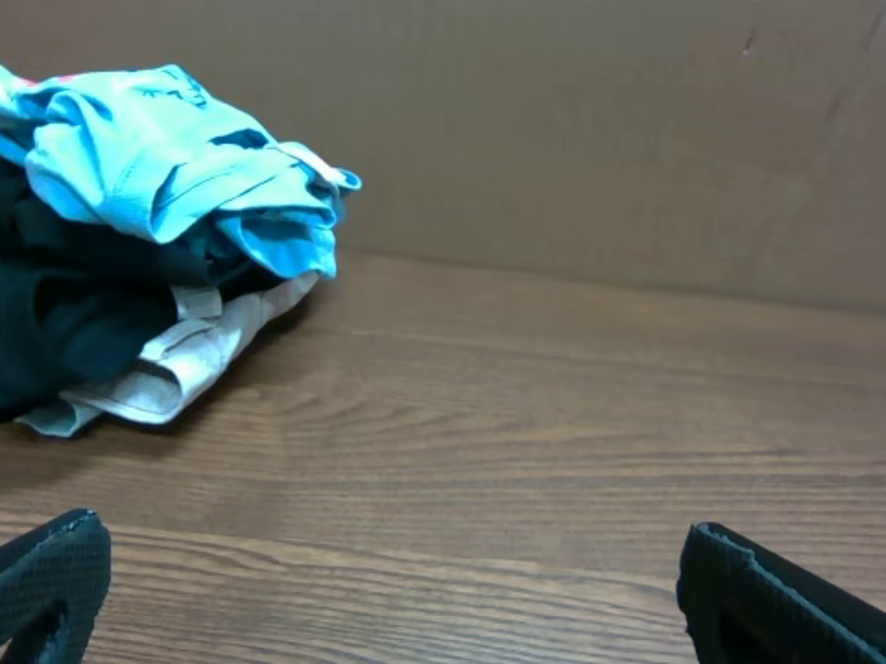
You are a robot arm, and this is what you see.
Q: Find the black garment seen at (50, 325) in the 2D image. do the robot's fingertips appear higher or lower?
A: lower
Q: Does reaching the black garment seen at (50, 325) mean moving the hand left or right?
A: left
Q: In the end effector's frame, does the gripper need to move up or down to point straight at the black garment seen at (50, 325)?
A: down
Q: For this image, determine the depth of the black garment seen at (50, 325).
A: 28.8 cm
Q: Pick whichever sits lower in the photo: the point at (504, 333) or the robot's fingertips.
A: the robot's fingertips
